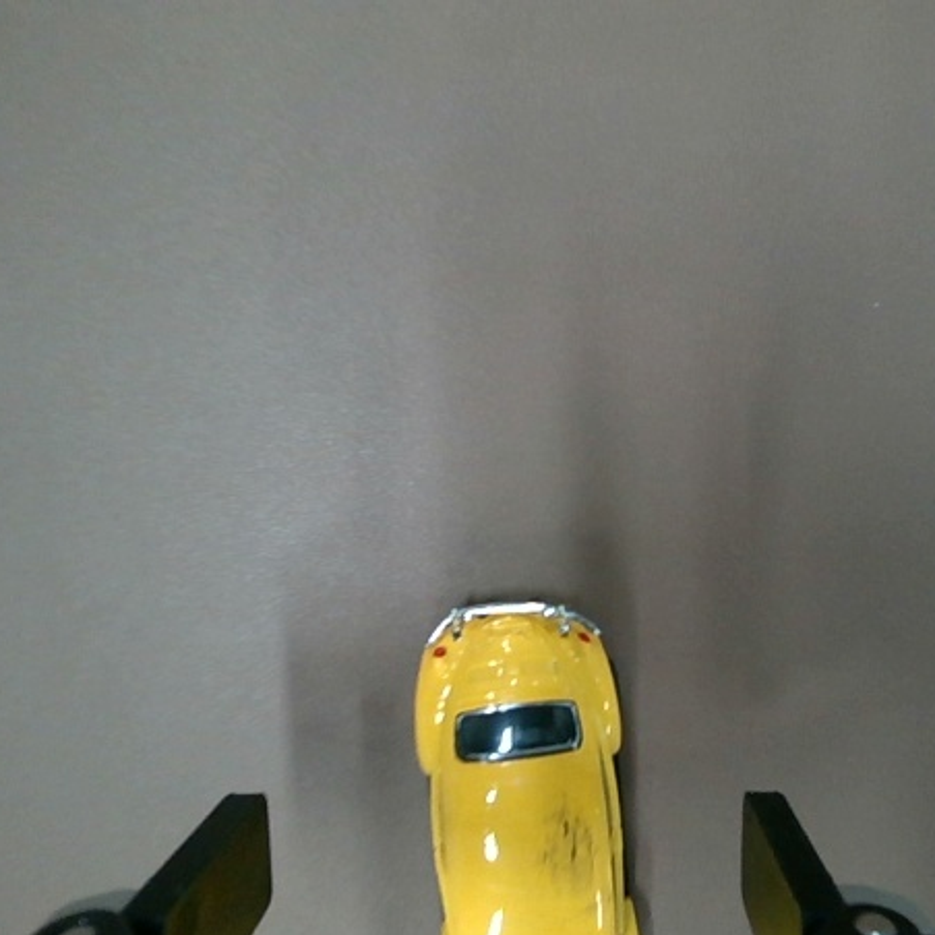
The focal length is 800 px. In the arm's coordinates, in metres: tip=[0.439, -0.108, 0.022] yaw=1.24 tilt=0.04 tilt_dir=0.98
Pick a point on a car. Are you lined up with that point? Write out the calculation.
Car: pixel (522, 807)
Going straight down, the gripper lands at: (508, 808)
Gap right in the image ≈ 0.003 m
Gap up in the image ≈ 0.002 m
Image right, in the arm's axes = (cos(yaw), sin(yaw)) = (cos(1.24), sin(1.24)) = (0.325, 0.946)
Image up, in the arm's axes = (-sin(yaw), cos(yaw)) = (-0.946, 0.325)
Move = gap right × image right + gap up × image up = 0.003 × (0.325, 0.946) + 0.002 × (-0.946, 0.325) = (-0.001, 0.003) m
New position = tip + move = (0.439, -0.108) + (-0.001, 0.003) = (0.438, -0.105) m
Length of the move = √((-0.001)² + 0.003²) = 0.003 m
Lined up (within 0.02 m)? 0.003 < 0.02, so yes
